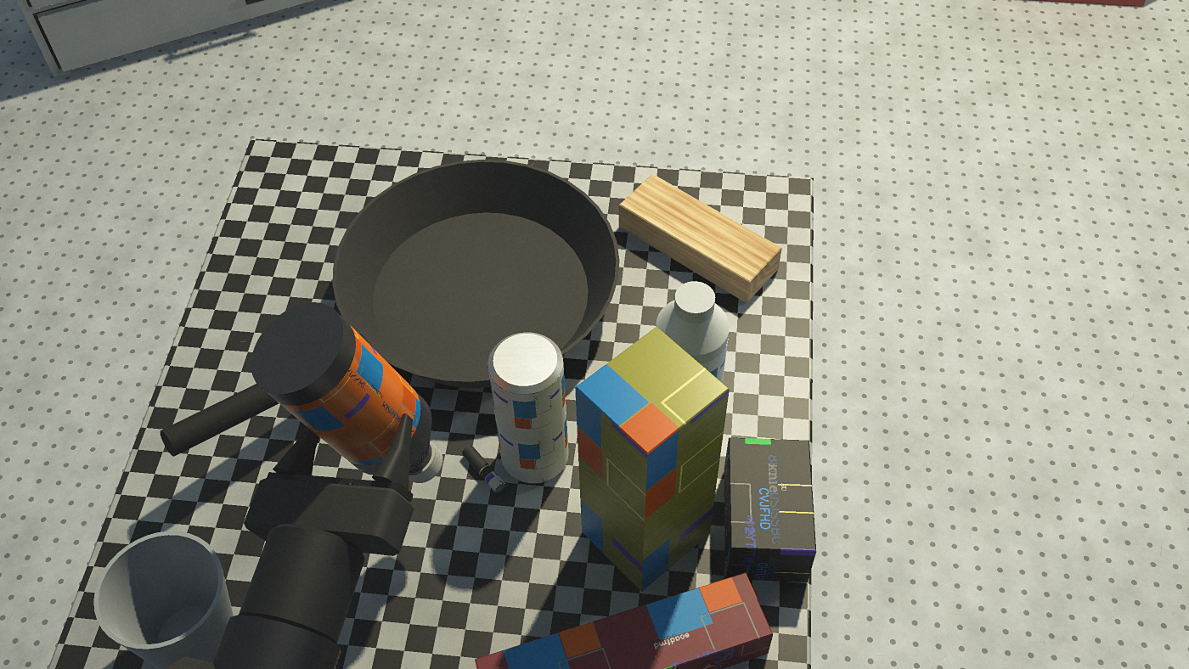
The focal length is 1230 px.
<question>I'd like the distance from the camera to the block at x=700, y=238.</question>
<answer>Depth: 1063 mm.</answer>
<question>Find the distance between the cup at x=165, y=598 and the block at x=700, y=238.</question>
<answer>About 516 mm apart.</answer>
<question>I'd like the distance from the camera to the battery at x=483, y=469.</question>
<answer>That's 954 mm.</answer>
<question>Estimate how far from the lens the spot at pixel x=615, y=250 is.</question>
<answer>Roughly 1037 mm.</answer>
